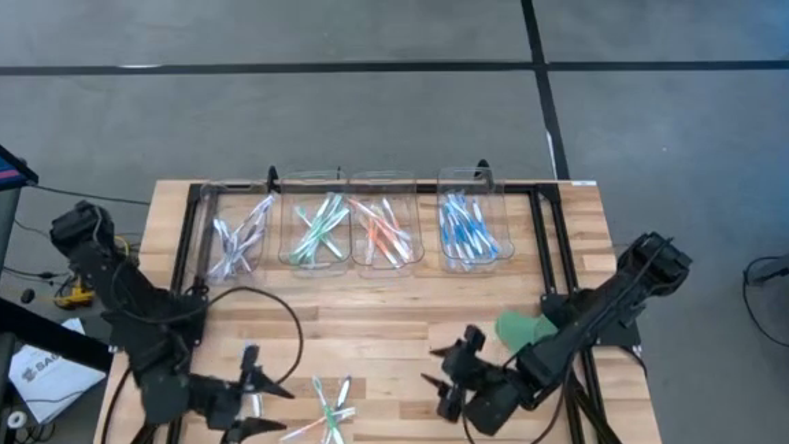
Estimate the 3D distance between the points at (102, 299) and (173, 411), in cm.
21.5
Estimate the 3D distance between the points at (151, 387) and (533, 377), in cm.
57.1
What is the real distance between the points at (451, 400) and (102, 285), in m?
0.61
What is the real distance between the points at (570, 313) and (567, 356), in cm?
26.0
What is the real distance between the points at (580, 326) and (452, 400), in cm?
25.5
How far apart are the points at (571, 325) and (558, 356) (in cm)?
5.4
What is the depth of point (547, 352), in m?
0.69
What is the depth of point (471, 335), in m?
0.83
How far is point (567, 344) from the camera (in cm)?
67.6
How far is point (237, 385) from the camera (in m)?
0.70
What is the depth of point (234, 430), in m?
0.69
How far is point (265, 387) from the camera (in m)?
0.70
